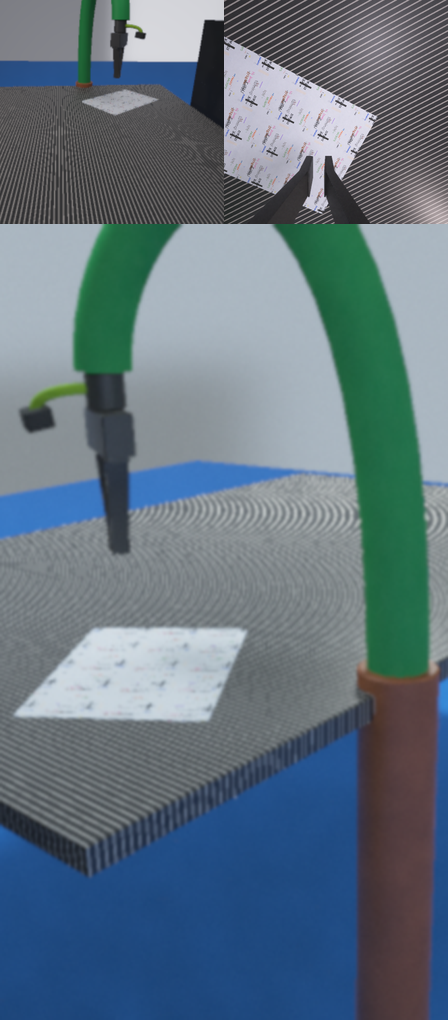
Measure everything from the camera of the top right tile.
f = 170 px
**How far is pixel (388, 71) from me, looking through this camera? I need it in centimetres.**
27.6 cm.

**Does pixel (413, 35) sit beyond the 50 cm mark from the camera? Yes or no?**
No.

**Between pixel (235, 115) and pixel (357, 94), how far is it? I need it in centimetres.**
20.4 cm.

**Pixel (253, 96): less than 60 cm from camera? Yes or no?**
Yes.

